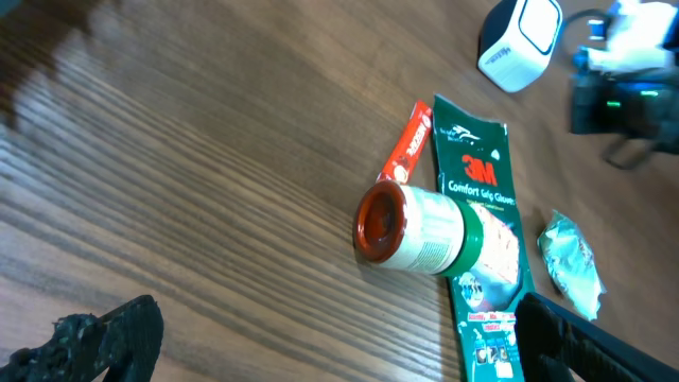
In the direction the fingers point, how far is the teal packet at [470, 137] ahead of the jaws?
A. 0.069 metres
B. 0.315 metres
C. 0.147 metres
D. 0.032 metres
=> B. 0.315 metres
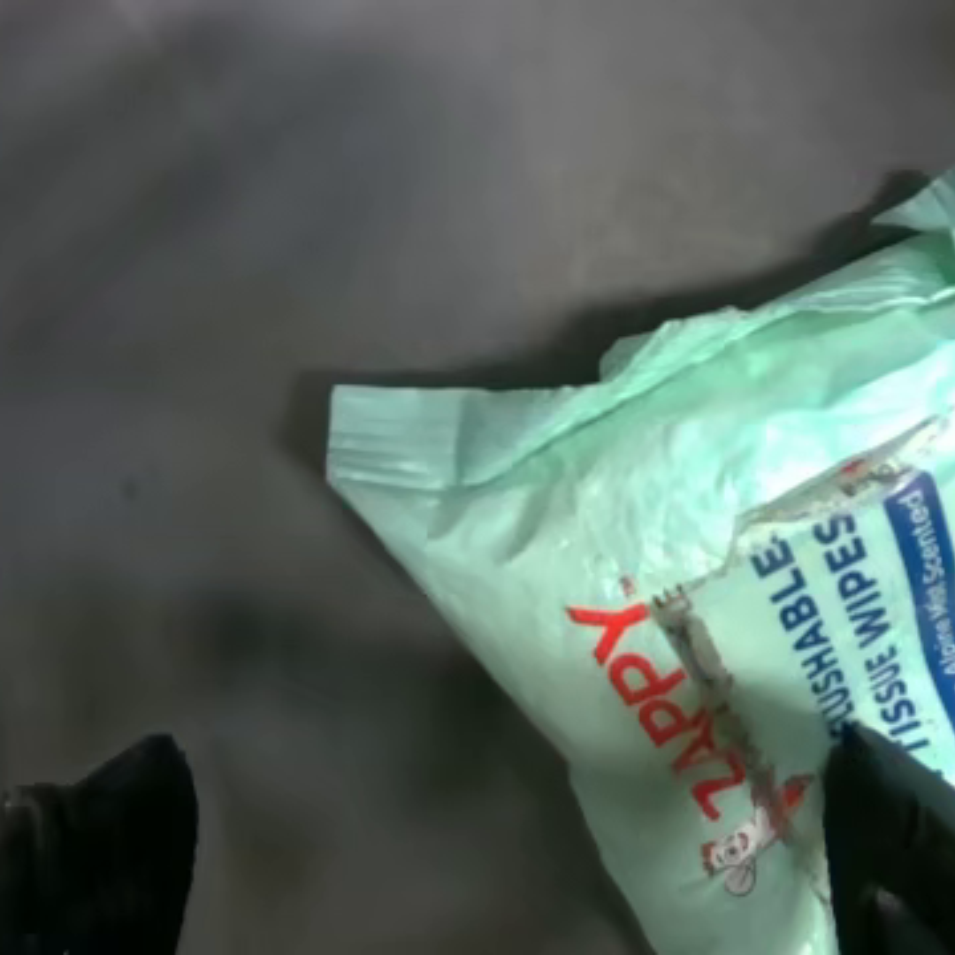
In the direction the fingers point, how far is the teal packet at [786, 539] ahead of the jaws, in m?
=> 0.006 metres
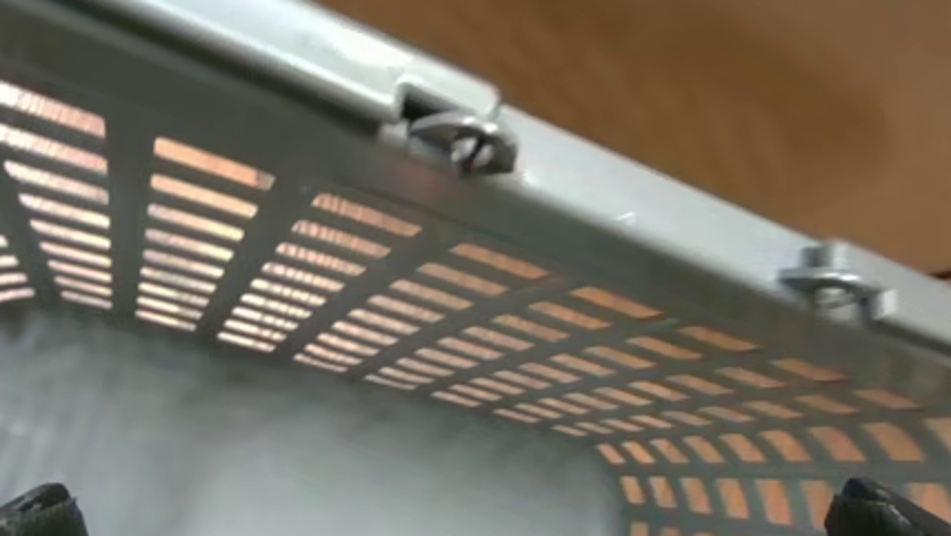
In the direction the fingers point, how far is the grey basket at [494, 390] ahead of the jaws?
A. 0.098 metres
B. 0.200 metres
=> B. 0.200 metres
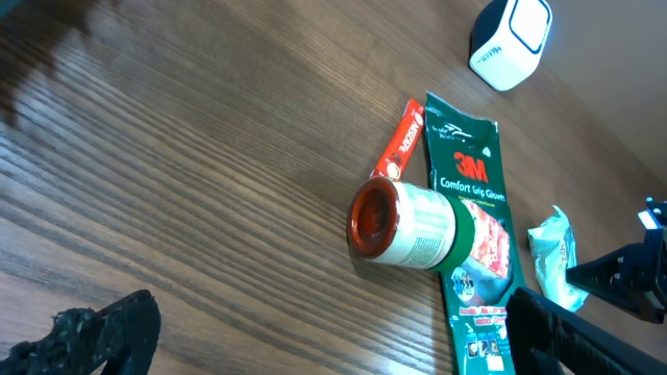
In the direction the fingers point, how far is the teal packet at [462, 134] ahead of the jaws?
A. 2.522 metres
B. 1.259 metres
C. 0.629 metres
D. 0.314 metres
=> D. 0.314 metres
